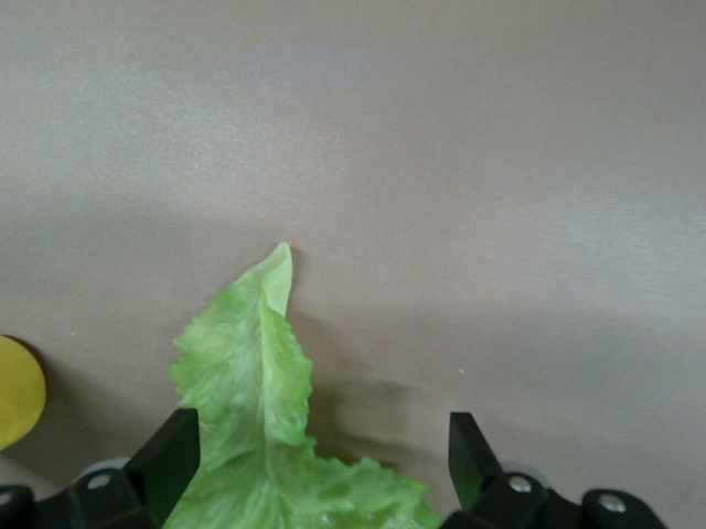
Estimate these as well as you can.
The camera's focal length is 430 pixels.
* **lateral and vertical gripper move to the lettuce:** Left 3.2 cm, up 2.0 cm
